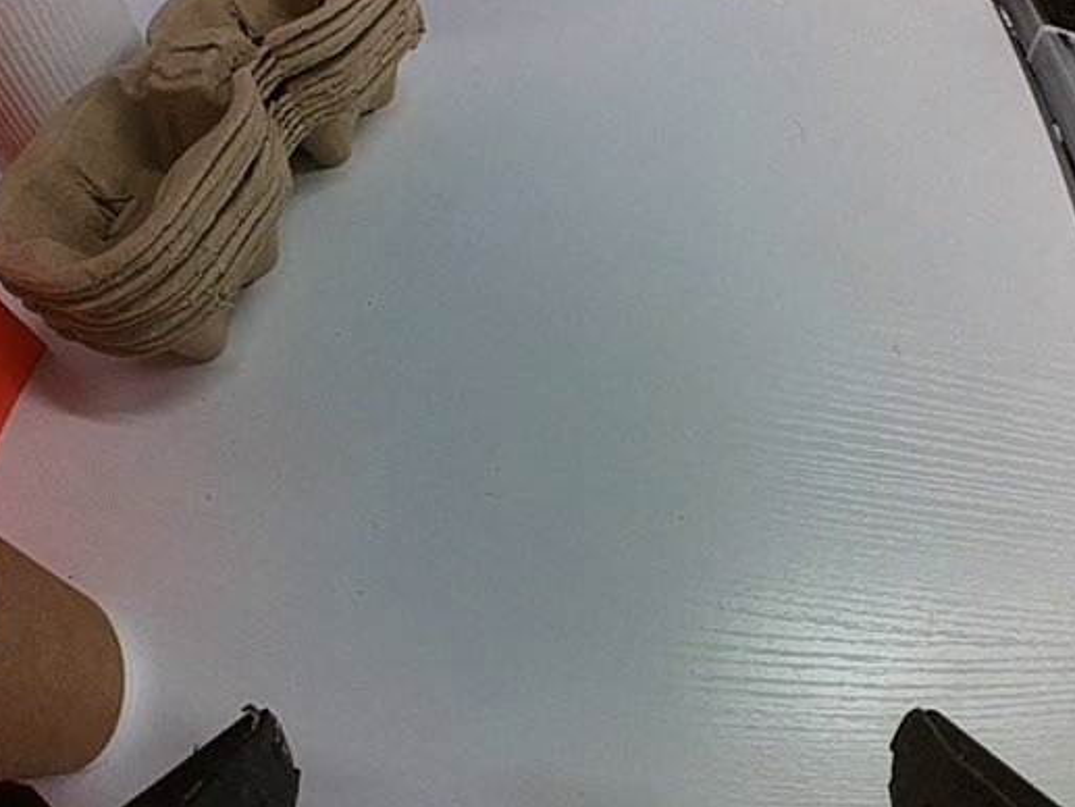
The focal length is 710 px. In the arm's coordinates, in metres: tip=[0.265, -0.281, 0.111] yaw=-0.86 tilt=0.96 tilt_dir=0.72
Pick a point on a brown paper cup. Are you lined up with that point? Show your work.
Brown paper cup: pixel (46, 699)
Spot straight below the gripper: (601, 763)
Error right in the image: about -0.150 m
Error up in the image: about -0.003 m
Image right, in the arm's axes = (cos(yaw), sin(yaw)) = (cos(-0.86), sin(-0.86)) = (0.652, -0.758)
Image up, in the arm's axes = (-sin(yaw), cos(yaw)) = (0.758, 0.652)
Move = error right * image right + error up * image up = -0.150 * (0.652, -0.758) + (-0.003) * (0.758, 0.652) = (-0.100, 0.112) m
Goal = tip + move = (0.265, -0.281) + (-0.100, 0.112) = (0.165, -0.169) m
Length of the move = sqrt((-0.100)^2 + 0.112^2) = 0.150 m
Lined up (within 0.02 m)? 0.150 >= 0.02, so no
